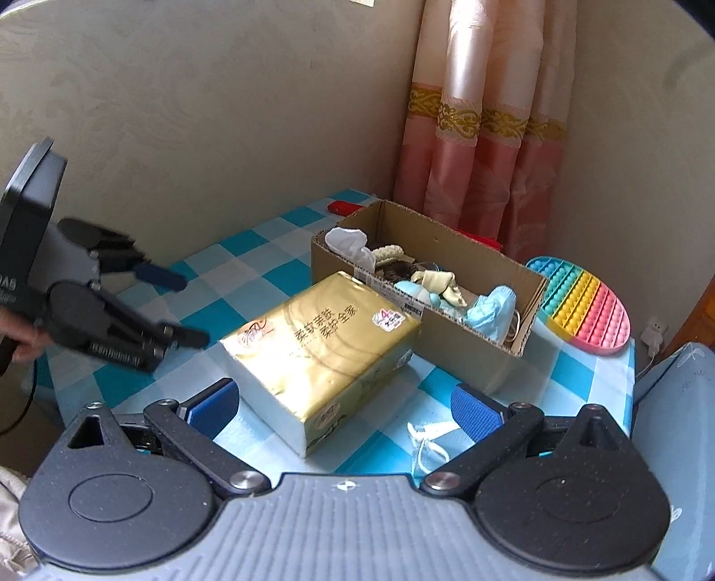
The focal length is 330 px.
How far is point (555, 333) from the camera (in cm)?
35.7
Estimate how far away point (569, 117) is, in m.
0.72
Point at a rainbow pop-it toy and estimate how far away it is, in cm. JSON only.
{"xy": [585, 309], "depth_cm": 38.3}
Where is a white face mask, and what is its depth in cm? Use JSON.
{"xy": [429, 443], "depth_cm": 20.5}
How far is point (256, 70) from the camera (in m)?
0.33
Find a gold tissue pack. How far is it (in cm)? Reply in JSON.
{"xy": [321, 353], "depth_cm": 23.1}
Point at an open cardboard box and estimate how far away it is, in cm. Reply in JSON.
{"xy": [473, 340], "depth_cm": 25.8}
